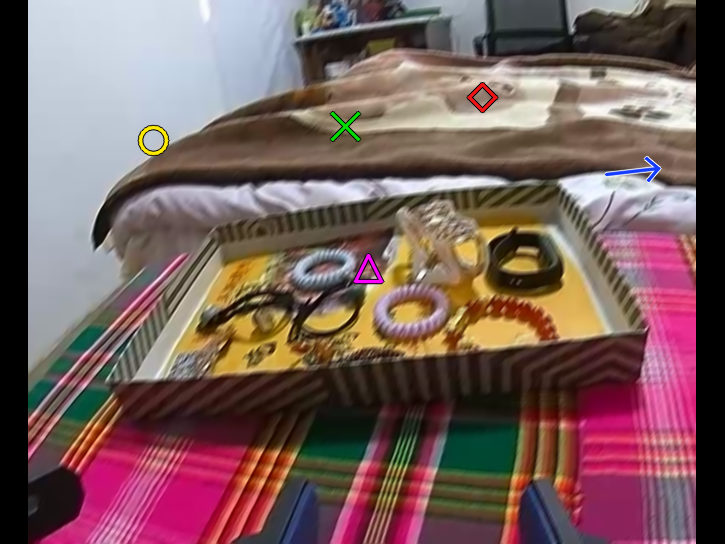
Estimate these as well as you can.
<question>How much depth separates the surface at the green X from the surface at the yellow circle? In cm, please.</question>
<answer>73.5 cm</answer>
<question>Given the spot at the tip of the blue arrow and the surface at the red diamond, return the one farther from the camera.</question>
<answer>the surface at the red diamond</answer>
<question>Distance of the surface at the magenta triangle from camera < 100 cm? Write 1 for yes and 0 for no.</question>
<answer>1</answer>
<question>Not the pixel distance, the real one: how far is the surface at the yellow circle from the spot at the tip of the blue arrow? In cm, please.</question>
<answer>165.1 cm</answer>
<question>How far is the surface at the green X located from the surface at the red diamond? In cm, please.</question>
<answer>33.9 cm</answer>
